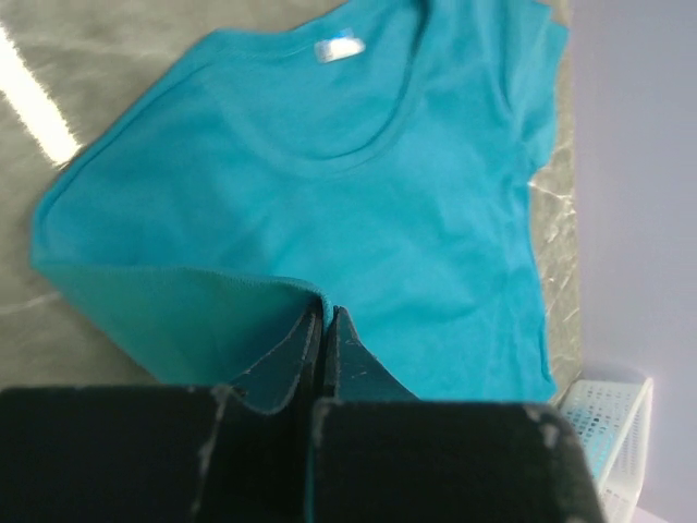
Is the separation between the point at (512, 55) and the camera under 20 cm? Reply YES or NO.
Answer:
NO.
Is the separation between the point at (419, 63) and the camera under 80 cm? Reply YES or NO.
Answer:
YES.
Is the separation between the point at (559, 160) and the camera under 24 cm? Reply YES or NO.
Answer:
NO.
